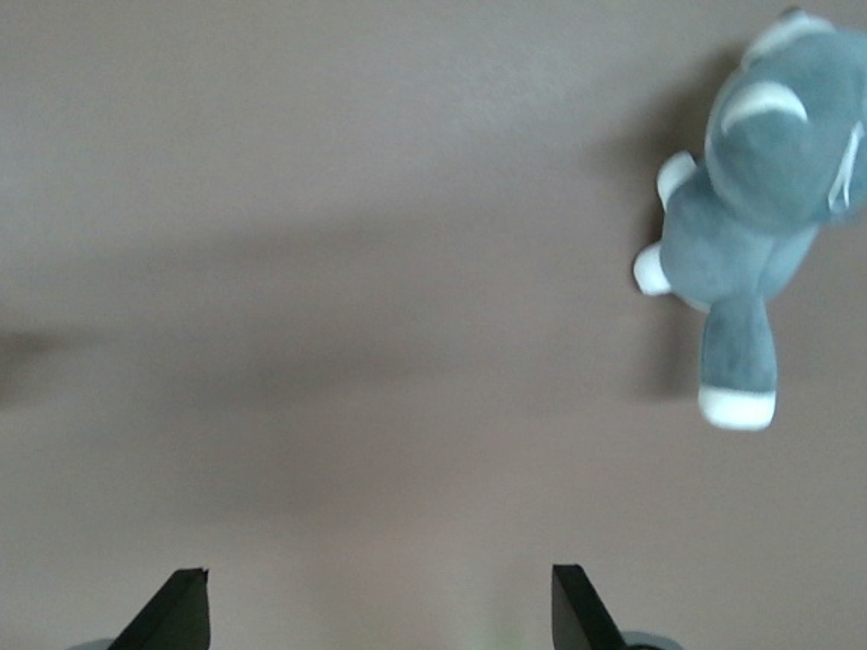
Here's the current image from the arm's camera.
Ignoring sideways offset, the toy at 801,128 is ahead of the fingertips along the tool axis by 0.177m.
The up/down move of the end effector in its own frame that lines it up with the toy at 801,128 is 0.171m up.
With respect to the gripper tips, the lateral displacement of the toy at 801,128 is 0.226m to the right.
